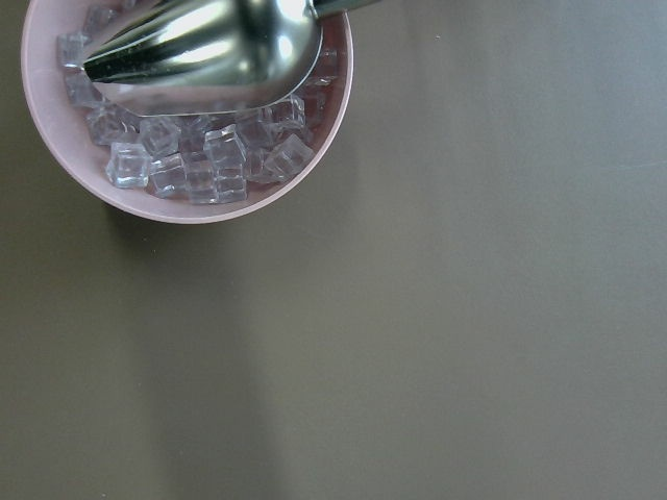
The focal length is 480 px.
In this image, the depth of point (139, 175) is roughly 0.325 meters.
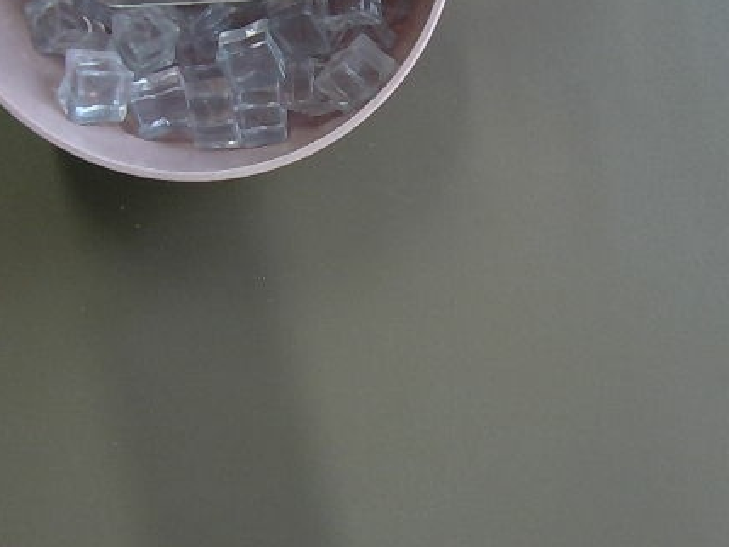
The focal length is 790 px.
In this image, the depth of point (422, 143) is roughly 0.386 meters.
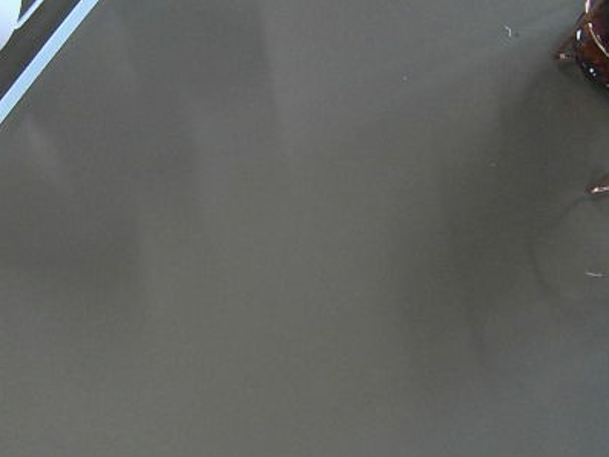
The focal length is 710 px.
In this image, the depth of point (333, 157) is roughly 0.449 meters.
